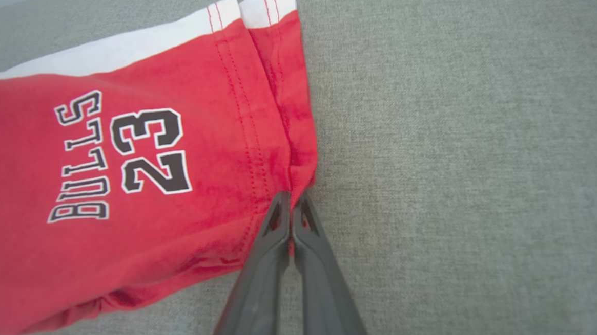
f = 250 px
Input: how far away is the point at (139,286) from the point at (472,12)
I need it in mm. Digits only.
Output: 201
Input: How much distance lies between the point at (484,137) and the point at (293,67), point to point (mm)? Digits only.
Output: 89
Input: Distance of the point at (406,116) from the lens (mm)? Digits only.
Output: 111
